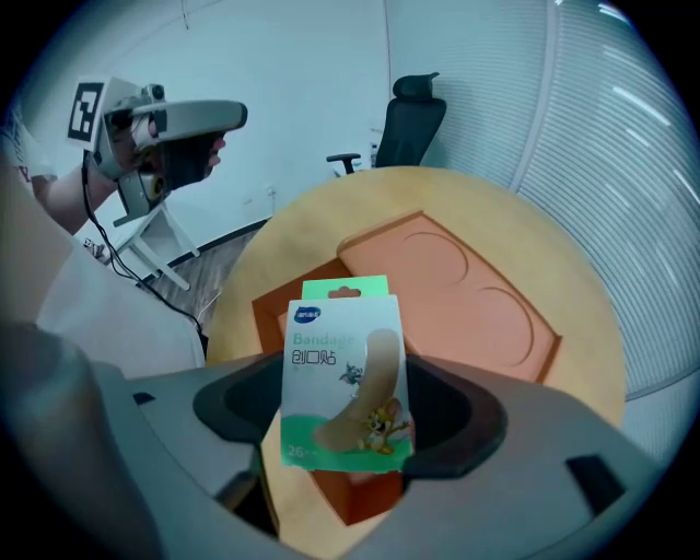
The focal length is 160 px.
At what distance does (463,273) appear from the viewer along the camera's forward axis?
0.543ft

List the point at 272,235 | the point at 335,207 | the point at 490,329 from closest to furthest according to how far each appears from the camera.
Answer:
the point at 490,329
the point at 272,235
the point at 335,207

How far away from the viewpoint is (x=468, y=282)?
0.521 feet

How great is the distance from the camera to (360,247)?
0.20 m

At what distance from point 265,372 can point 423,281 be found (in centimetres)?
15.9

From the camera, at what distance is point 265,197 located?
145.7 cm

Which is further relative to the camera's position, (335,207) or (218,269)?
(218,269)

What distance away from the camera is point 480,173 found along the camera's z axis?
0.64 m

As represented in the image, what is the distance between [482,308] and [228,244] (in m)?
2.17

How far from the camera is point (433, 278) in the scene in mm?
167

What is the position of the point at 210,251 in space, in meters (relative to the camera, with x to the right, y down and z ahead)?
(-1.653, -0.307, 1.605)

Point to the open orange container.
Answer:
(351, 493)

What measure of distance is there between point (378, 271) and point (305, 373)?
12.6 centimetres

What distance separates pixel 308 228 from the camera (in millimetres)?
343

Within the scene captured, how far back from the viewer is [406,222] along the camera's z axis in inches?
8.57

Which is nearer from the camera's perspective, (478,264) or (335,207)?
(478,264)

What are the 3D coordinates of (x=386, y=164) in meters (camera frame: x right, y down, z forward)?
(0.245, -0.758, 0.978)

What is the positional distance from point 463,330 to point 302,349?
0.459ft
